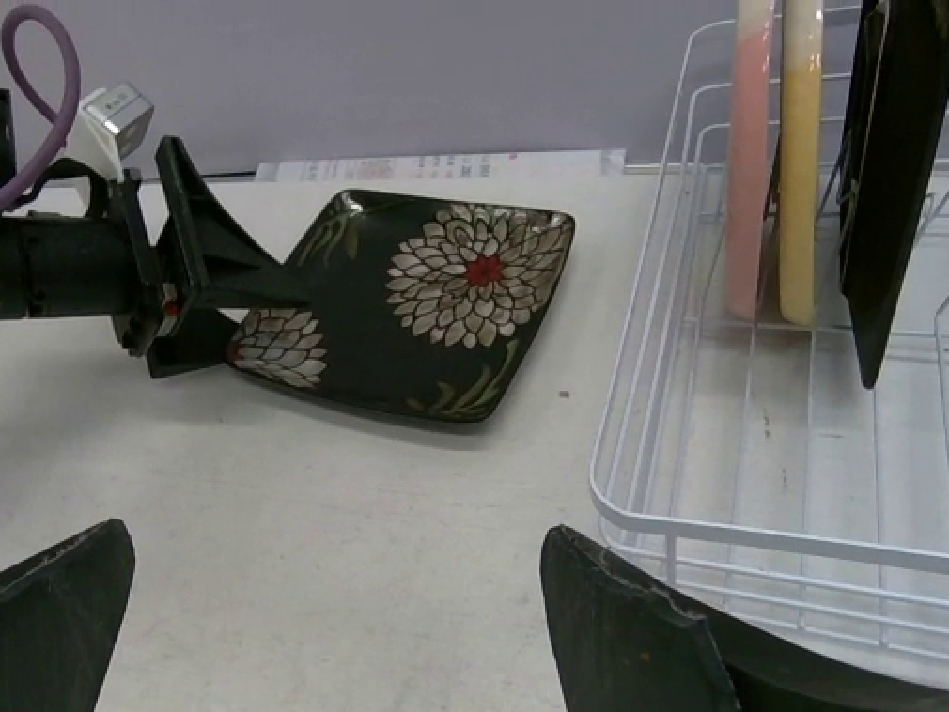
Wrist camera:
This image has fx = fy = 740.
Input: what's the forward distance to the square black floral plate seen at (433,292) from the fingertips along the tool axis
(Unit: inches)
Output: 13.1 inches
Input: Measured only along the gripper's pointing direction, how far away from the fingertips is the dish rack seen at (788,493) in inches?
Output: 5.8 inches
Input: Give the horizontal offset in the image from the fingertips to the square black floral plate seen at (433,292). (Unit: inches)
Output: 2.0 inches right
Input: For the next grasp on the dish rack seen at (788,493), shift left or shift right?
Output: right
